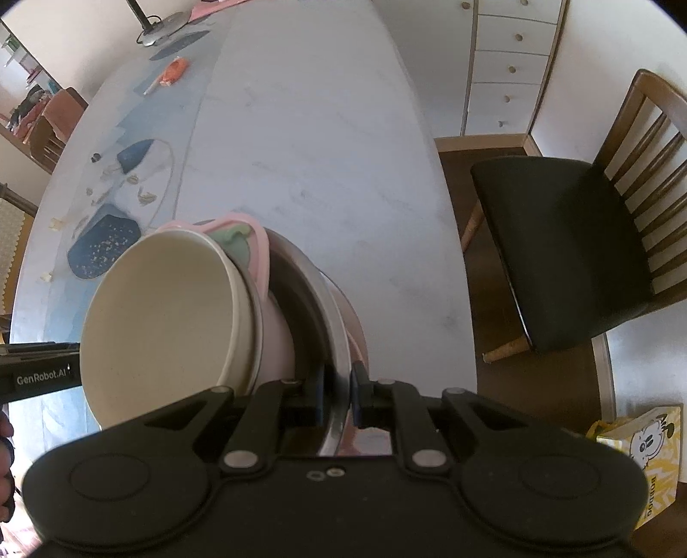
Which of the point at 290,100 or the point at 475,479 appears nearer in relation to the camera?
the point at 475,479

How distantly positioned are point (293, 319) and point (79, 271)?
44.2cm

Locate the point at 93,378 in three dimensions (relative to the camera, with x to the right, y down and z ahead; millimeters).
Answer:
(-128, 45, 127)

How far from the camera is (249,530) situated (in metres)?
0.038

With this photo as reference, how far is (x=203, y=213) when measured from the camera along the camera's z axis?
34.2cm

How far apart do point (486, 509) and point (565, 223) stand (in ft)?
2.415

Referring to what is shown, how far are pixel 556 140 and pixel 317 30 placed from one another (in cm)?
96.1

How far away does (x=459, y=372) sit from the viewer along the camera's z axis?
0.241 metres

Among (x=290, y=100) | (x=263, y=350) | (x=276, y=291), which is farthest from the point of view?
(x=290, y=100)

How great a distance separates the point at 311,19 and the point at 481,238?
2.899 feet

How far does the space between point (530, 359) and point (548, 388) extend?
125 millimetres

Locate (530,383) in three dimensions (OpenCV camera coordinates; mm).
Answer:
(628, 293, 876)

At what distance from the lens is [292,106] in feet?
1.214

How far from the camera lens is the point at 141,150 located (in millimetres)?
421

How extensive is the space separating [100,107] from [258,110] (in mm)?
592

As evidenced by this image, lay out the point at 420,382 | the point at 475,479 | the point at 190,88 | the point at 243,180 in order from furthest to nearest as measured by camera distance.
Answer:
the point at 190,88
the point at 243,180
the point at 420,382
the point at 475,479

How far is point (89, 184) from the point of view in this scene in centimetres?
43.8

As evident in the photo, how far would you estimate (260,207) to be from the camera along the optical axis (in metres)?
0.326

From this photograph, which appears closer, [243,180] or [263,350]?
[263,350]

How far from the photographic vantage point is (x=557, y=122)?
831 millimetres

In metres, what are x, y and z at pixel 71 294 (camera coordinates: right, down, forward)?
(-0.406, 0.002, 0.362)

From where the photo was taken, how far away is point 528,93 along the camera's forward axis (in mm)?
842

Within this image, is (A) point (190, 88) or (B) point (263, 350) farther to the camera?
(A) point (190, 88)
